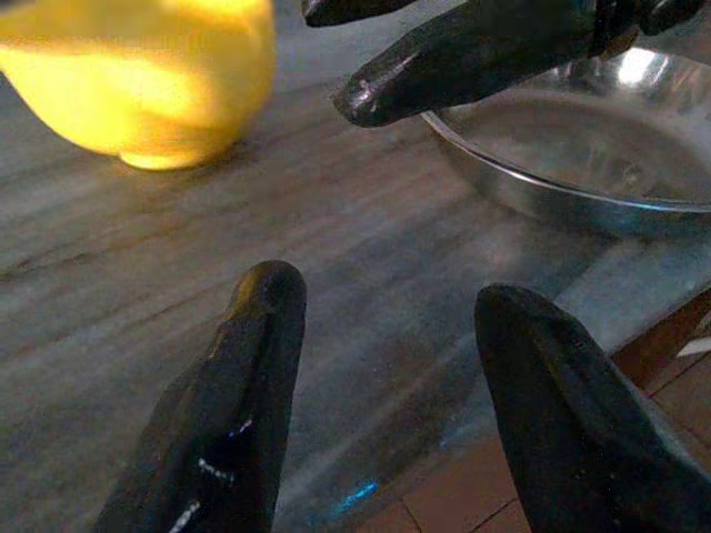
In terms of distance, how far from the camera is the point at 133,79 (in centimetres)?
13.9

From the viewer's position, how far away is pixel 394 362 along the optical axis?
118 millimetres

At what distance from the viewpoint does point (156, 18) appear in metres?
0.14

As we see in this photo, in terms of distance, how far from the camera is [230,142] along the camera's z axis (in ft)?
0.59

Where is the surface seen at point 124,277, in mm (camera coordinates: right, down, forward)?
(-72, 5, 138)

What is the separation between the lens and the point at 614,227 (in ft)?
0.47

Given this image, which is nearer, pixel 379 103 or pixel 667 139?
pixel 379 103

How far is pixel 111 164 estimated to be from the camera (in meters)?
0.18

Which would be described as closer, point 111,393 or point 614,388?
point 614,388

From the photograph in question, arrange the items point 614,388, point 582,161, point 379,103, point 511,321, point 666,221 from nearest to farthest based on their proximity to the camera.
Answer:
point 614,388, point 511,321, point 379,103, point 666,221, point 582,161

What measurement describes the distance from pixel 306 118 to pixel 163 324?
122 millimetres

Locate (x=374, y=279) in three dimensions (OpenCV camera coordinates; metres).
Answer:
(0.005, 0.005, 0.139)

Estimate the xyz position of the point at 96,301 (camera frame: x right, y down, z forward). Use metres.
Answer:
(-0.077, 0.011, 0.132)

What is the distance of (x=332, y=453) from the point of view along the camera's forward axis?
0.10 m

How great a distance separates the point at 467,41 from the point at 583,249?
0.274 ft

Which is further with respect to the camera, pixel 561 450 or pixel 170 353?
pixel 170 353

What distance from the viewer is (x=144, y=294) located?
13.4cm

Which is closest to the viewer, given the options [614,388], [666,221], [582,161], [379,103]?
[614,388]

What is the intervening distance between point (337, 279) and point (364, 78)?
0.191ft

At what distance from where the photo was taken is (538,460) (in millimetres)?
71

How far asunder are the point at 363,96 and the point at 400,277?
0.180 ft

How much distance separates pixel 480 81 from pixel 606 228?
2.90 inches
